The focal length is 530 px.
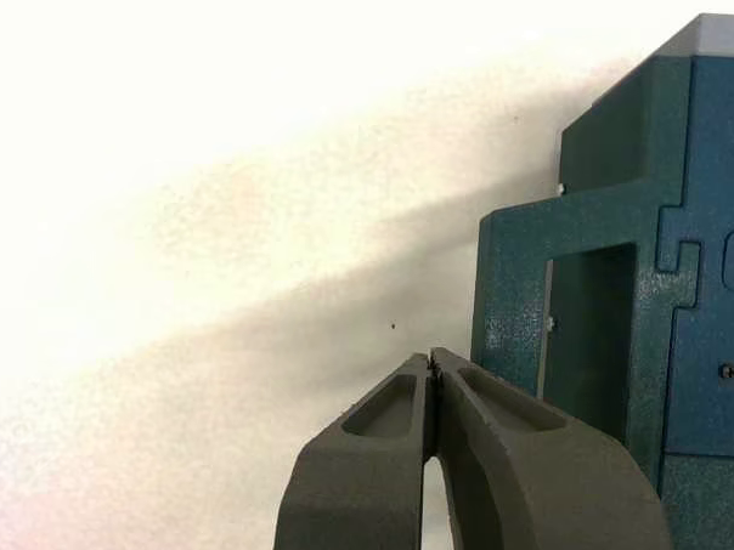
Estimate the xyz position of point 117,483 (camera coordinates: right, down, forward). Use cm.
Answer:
(-10.6, 8.9, 22.6)

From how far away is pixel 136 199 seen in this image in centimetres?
22.3

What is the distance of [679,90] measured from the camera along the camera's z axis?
0.416ft

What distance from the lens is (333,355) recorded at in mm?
221

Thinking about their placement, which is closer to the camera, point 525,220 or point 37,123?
point 525,220

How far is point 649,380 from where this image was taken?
12.7 centimetres

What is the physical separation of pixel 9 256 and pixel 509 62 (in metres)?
0.223

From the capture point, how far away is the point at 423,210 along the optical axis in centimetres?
21.7

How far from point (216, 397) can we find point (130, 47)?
5.87 inches

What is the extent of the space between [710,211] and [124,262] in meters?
0.211

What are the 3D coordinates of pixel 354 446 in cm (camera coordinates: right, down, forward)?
(-0.2, 2.8, 8.4)

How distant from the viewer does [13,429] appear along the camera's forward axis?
0.749 ft

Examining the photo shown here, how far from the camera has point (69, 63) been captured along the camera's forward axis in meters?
0.223

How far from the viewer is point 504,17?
214 mm

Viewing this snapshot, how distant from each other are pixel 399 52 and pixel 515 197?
3.00 inches

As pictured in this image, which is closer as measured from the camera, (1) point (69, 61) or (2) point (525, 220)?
(2) point (525, 220)
